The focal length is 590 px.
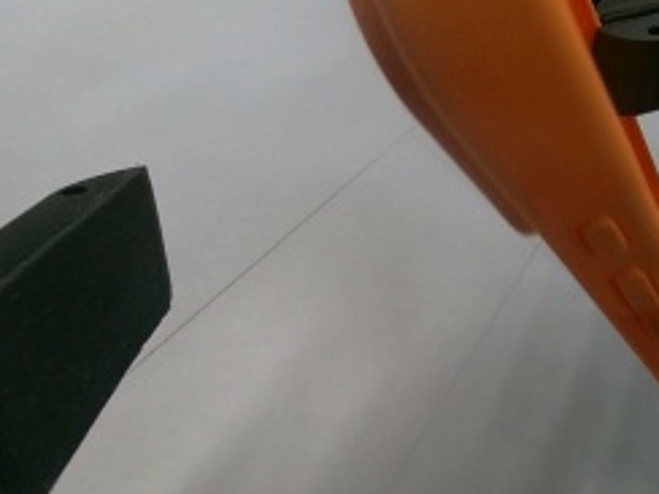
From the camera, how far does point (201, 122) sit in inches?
10.38

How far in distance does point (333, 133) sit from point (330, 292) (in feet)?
0.288

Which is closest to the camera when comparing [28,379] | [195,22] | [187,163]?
[28,379]

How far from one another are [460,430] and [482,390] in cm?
2.2

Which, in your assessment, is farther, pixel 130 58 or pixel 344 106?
pixel 344 106

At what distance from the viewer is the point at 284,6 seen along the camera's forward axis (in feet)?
1.072

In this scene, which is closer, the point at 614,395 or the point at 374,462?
the point at 374,462

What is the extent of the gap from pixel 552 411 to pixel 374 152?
0.487 ft

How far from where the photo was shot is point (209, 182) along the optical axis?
0.249 meters

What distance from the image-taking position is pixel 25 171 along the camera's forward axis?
0.736 feet

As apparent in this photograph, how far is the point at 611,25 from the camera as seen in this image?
121mm

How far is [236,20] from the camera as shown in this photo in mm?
306

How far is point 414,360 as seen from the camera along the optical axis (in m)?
0.238

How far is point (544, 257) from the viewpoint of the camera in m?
0.297

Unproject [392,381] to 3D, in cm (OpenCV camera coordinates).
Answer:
(2.5, 5.3, 22.9)

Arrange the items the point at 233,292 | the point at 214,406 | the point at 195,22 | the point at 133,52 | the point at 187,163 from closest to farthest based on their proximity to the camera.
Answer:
the point at 214,406 → the point at 233,292 → the point at 187,163 → the point at 133,52 → the point at 195,22

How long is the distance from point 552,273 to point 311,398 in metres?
0.150

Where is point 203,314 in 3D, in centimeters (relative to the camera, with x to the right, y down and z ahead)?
(-4.3, 2.4, 21.8)

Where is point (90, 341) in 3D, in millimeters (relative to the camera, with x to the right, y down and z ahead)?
(-29, 12, 78)

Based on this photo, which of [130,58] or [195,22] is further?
[195,22]

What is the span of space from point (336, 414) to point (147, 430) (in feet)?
0.206

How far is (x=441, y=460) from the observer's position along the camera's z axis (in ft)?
0.718

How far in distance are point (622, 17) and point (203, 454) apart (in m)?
0.172
